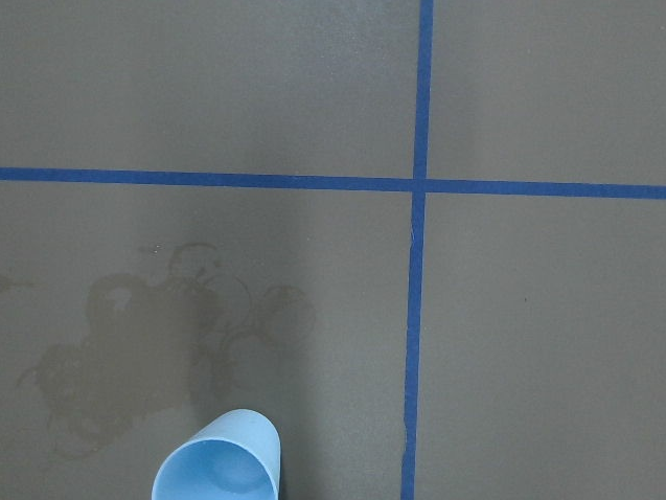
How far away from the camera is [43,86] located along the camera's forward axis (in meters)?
0.370

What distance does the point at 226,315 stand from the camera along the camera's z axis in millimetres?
370

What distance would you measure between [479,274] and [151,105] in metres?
0.281

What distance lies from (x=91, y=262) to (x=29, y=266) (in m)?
0.049

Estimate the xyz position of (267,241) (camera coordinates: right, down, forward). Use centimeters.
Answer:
(-5.0, -0.7, 36.8)

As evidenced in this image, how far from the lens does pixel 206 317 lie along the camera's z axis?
14.58 inches

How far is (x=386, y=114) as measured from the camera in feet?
1.192

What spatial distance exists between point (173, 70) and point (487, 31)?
0.785ft

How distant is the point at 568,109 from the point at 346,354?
0.248 meters

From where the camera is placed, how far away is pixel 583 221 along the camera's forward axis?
36.1 centimetres

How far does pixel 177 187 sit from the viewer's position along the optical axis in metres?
0.369

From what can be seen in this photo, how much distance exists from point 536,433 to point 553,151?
0.213 m

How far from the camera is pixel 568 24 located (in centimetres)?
35.8

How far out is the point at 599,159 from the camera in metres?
0.359

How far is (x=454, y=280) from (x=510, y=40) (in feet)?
0.606

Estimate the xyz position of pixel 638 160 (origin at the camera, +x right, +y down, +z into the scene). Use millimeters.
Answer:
(228, -67, 359)

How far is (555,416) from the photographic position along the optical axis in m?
0.365

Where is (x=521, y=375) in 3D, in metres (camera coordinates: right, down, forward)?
(0.142, 0.094, 0.365)
